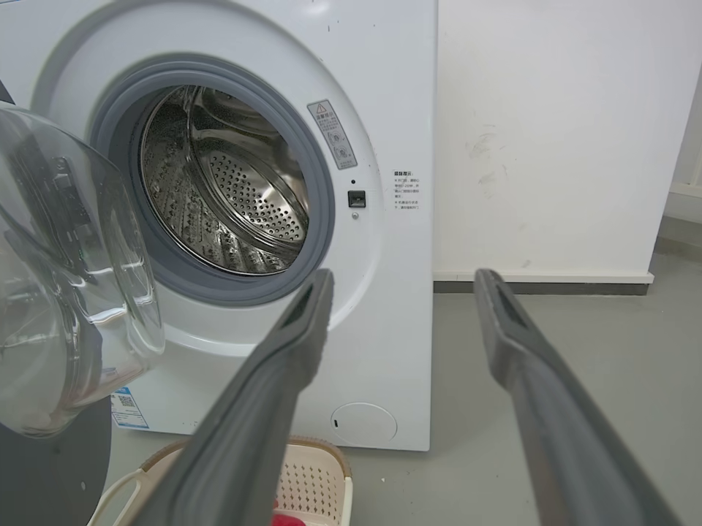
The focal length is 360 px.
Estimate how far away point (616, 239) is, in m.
1.04
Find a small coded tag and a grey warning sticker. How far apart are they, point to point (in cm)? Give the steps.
Small coded tag: pixel (125, 411), depth ≈ 67.7 cm
Grey warning sticker: pixel (320, 108), depth ≈ 42.8 cm
Gap in the image plane ≈ 63.0 cm
Depth gap = 67.7 - 42.8 = 24.9 cm
Straight-line distance = sqrt(gap in the image plane^2 + depth gap^2) = sqrt(63.0^2 + 24.9^2) = 67.7 cm
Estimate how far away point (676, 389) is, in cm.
77.7
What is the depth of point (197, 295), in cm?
56.3
